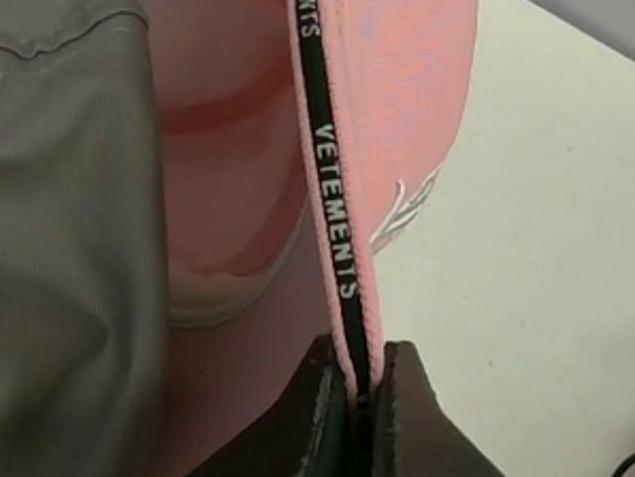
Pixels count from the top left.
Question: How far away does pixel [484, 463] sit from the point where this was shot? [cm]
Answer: Approximately 8.7 cm.

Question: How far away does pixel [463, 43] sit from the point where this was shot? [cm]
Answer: Approximately 19.8 cm.

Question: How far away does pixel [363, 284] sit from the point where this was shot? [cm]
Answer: Approximately 11.8 cm.

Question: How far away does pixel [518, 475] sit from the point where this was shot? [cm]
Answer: Approximately 49.3 cm.

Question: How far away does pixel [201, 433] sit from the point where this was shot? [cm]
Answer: Approximately 20.1 cm.

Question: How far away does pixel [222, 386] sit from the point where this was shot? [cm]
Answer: Approximately 20.4 cm.

